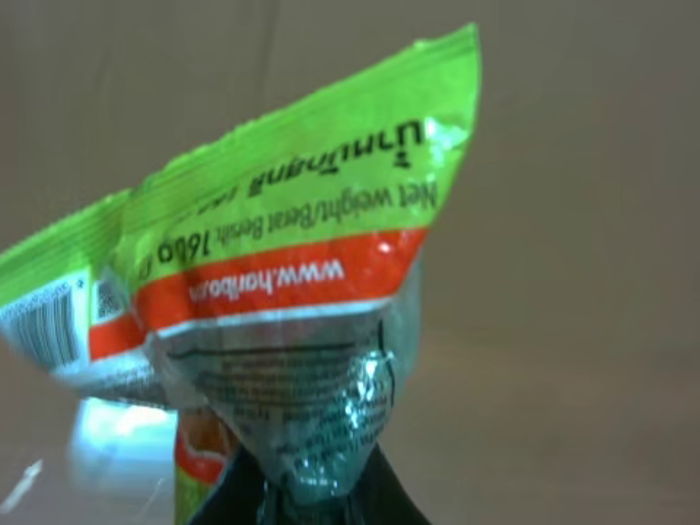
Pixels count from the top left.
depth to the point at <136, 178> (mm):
345
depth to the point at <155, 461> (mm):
358
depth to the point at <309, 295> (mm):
65
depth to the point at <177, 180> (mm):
81
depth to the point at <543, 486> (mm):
445
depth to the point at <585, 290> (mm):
486
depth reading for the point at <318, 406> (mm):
67
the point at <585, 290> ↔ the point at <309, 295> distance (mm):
484
